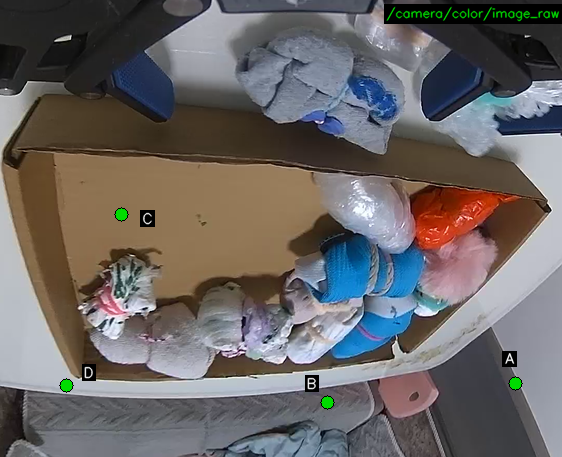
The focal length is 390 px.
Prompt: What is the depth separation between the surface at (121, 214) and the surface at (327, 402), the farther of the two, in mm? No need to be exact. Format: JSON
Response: {"value_mm": 981}

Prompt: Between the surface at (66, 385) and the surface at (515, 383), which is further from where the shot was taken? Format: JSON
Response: {"value": "surface at (515, 383)"}

